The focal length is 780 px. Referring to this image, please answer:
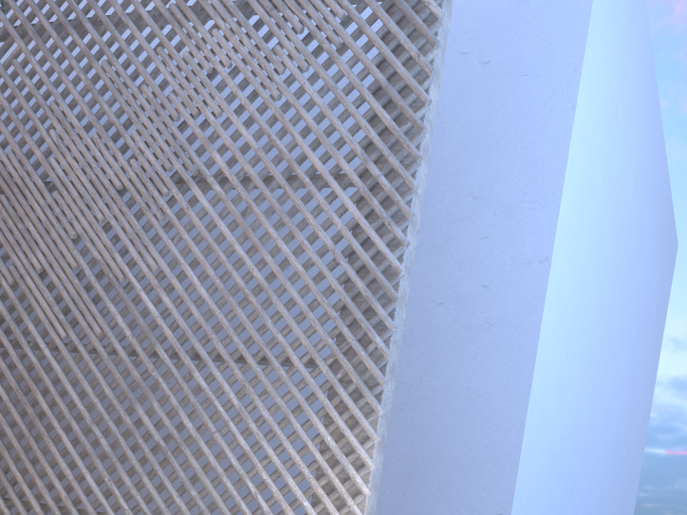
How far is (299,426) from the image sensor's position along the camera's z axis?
3.25 metres

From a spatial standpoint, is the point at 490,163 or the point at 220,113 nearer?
the point at 220,113

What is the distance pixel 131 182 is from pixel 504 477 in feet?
7.41

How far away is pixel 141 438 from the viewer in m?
3.49

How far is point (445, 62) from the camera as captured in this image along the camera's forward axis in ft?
16.0

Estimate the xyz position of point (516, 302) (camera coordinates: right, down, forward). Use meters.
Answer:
(0.87, 0.22, 4.17)

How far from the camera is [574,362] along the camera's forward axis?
4806mm

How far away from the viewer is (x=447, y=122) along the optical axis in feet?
15.5

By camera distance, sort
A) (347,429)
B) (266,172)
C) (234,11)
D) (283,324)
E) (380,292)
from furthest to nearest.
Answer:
(283,324)
(234,11)
(266,172)
(380,292)
(347,429)

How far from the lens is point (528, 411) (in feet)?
12.9

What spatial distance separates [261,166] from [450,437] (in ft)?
6.86

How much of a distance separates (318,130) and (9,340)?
183 cm

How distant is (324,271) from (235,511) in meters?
1.07

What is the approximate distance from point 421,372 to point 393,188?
3.73ft

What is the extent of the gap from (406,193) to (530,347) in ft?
3.52

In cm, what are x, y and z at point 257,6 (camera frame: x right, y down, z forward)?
(-37, -99, 403)

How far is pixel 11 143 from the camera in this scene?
430 cm

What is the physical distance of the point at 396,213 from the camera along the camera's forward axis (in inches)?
140

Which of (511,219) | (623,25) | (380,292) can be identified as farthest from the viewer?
(623,25)

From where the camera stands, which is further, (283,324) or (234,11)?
(283,324)

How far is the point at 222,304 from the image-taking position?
12.0 feet

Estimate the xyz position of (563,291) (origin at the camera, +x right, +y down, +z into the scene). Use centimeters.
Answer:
(117, 18, 443)

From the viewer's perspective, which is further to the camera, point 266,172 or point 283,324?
point 283,324
